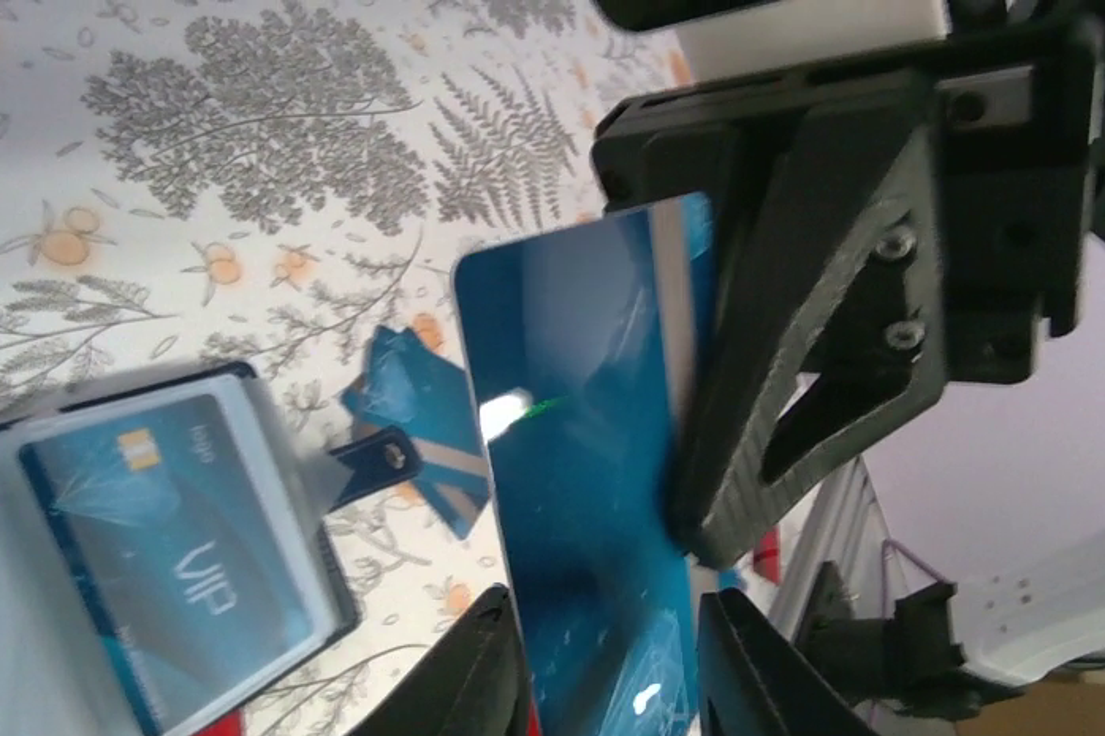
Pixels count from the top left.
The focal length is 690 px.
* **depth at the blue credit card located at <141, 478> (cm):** 19.4
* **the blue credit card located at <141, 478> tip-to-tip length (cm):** 8.6
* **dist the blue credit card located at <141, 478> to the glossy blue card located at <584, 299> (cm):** 17.3
